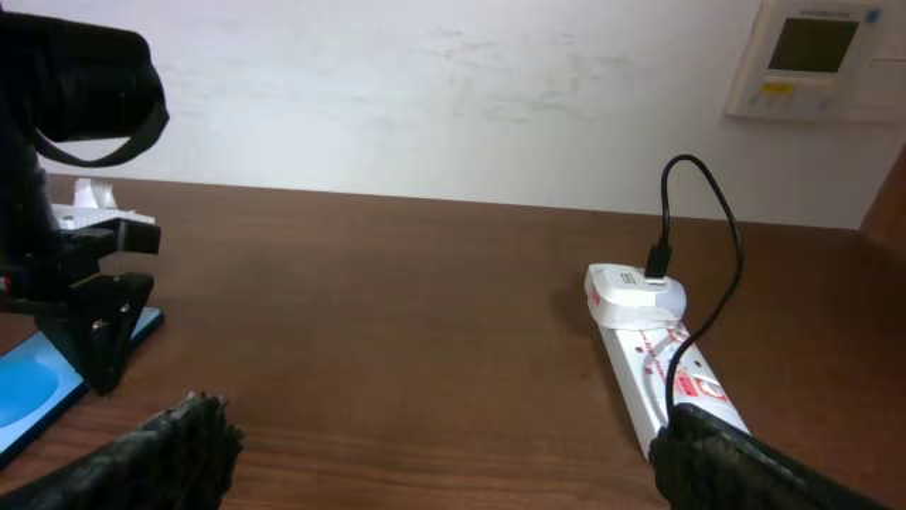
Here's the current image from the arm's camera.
[request] How distant is the white adapter at <637, 306> from the gripper fingertips? Report lengths in centimetres. Tell me briefly.
[reply] The fingertips are 29.1 centimeters from the white adapter at <637, 306>.
